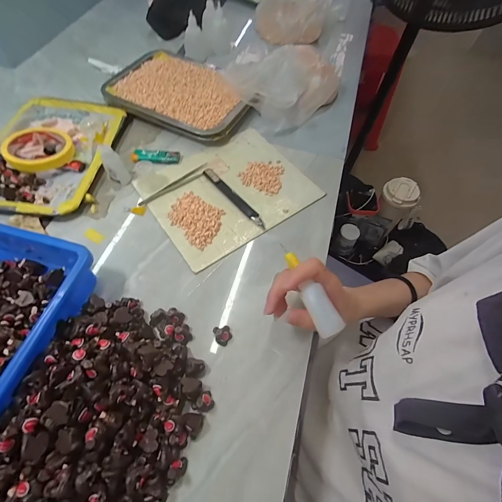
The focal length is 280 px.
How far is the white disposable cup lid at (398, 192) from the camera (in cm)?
70.7
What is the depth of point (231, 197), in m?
0.43
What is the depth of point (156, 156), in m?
0.47
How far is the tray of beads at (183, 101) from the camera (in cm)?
53.9
